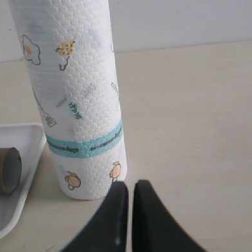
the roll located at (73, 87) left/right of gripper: left
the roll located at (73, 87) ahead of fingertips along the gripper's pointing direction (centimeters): 16
